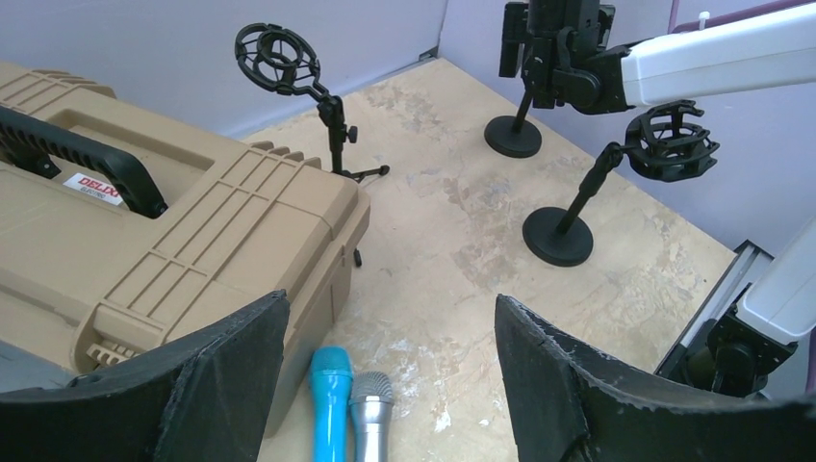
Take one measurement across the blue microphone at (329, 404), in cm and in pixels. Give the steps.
Actual size ~ 3.4 cm
Opposite edges: (314, 404), (346, 404)
Size in the image = 346 - 314 = 32 px
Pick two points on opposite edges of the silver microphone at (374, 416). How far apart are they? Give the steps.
Actual size ~ 4.1 cm
Opposite edges: (351, 416), (391, 416)
Size in the image = 391 - 351 = 40 px
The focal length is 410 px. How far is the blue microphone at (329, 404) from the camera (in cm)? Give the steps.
Depth = focal length * actual size / size in the image = 410 * 3.4 / 32 = 43.6 cm
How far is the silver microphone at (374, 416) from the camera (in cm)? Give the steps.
Depth = focal length * actual size / size in the image = 410 * 4.1 / 40 = 42.0 cm
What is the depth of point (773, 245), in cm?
66.4
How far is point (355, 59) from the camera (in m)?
0.826
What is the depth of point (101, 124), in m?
0.397
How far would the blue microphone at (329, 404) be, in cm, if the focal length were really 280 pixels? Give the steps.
Depth = focal length * actual size / size in the image = 280 * 3.4 / 32 = 29.8 cm
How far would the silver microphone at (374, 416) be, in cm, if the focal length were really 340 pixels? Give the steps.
Depth = focal length * actual size / size in the image = 340 * 4.1 / 40 = 34.8 cm
